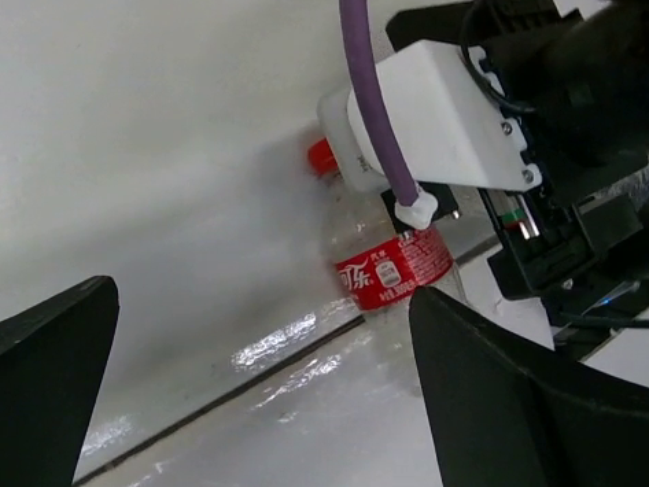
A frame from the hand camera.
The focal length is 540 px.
Query: Figure out whether the red-label bottle at (393,272) or the spot at pixel (430,365) is nearer the camera.
Result: Going with the spot at pixel (430,365).
Query: In three-dimensional space, how far apart are the red-label bottle at (393,272) and the spot at pixel (303,41)? Answer in cm.
Result: Looks like 14.5 centimetres.
Query: Depth to the spot at pixel (143,406), please. Answer in cm.
Result: Somewhere near 26.7 centimetres.
